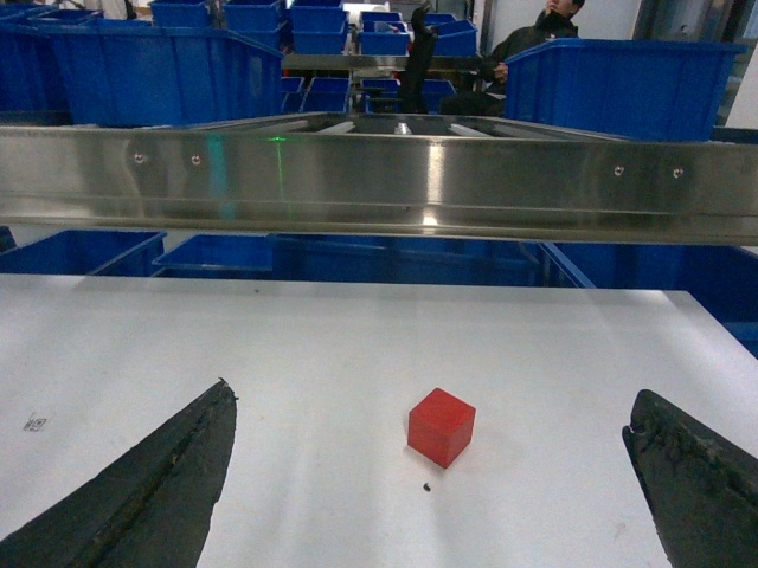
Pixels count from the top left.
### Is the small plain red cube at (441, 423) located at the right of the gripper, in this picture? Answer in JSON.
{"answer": true}

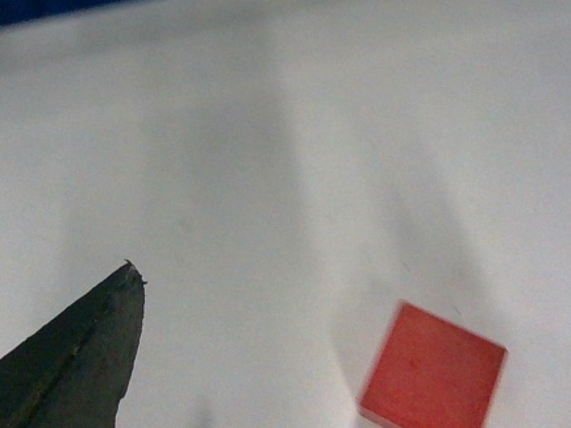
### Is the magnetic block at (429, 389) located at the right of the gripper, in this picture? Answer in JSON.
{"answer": true}

